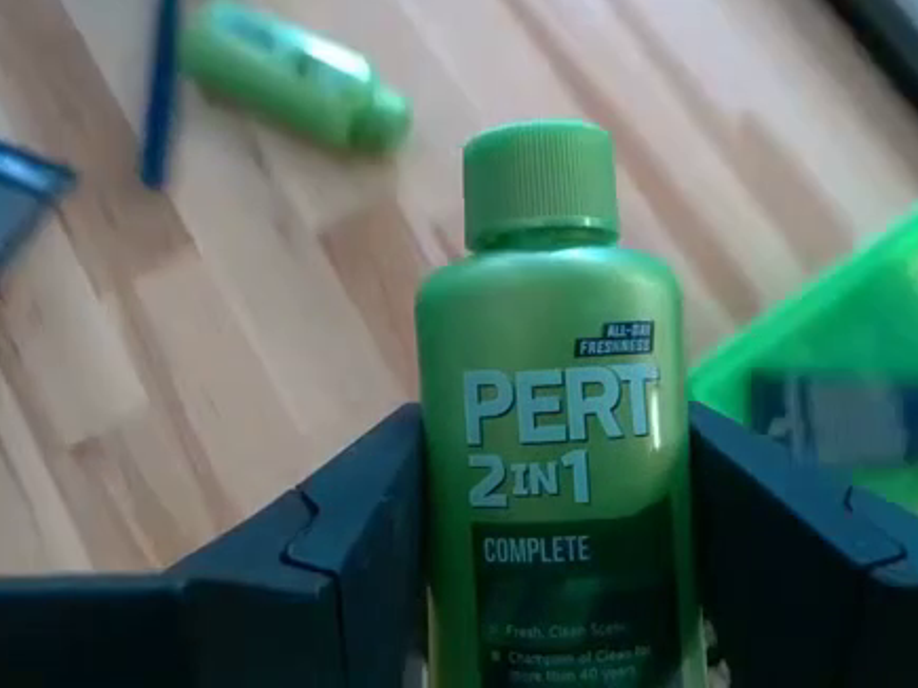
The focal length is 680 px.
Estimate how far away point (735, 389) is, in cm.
27.8
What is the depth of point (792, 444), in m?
0.268
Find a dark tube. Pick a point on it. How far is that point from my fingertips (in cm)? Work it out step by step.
Where the fingertips would meet: at (561, 423), depth ~ 10.9 cm
Dark tube: at (887, 418), depth ~ 26.2 cm
Ahead = object depth - fingertip depth = 26.2 - 10.9 = 15.3 cm
Right of the fingertips ~ 14.1 cm
Down from the fingertips ~ 2.5 cm
Total distance = sqrt(ahead**2 + right**2 + down**2) = sqrt(15.3**2 + 14.1**2 + 2.5**2) = 21.0 cm
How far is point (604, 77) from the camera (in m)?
0.317
